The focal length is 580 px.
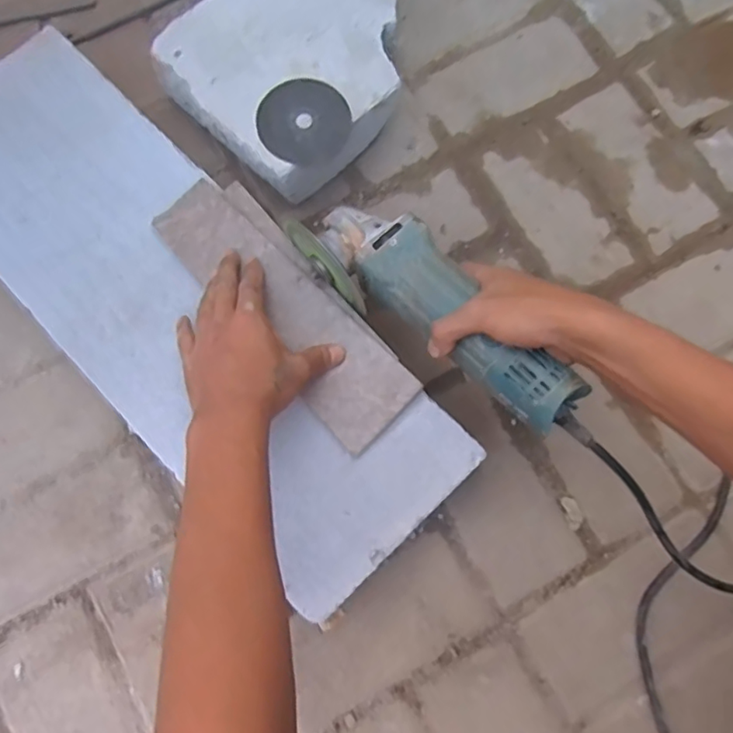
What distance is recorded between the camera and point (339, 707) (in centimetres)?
50.0

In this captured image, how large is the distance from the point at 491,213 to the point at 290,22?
0.884 feet

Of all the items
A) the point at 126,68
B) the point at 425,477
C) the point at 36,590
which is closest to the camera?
the point at 425,477

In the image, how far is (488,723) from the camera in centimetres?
50.2

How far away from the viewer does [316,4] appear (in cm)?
57.2

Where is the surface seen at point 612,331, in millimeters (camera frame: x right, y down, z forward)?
(160, -22, 377)

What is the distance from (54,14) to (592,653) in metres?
0.85

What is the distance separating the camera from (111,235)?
52.7cm

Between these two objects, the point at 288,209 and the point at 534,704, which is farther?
the point at 288,209

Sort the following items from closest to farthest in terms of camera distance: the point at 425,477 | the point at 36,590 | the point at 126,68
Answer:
1. the point at 425,477
2. the point at 36,590
3. the point at 126,68

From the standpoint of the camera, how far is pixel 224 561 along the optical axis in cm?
29.3

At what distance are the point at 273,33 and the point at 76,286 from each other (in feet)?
0.99

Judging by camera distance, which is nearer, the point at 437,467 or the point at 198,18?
the point at 437,467

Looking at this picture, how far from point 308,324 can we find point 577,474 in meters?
0.29

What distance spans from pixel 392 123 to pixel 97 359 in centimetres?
38.8

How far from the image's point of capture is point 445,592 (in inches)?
20.66

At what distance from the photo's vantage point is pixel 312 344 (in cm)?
48.8

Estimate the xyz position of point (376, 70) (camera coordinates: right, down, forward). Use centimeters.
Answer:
(1.0, -28.5, 56.5)

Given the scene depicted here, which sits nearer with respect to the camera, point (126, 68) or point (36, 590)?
point (36, 590)

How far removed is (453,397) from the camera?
0.57 m

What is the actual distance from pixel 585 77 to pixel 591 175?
121 mm

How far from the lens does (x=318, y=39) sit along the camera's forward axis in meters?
0.57

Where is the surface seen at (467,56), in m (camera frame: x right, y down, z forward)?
(0.112, -0.346, 0.652)
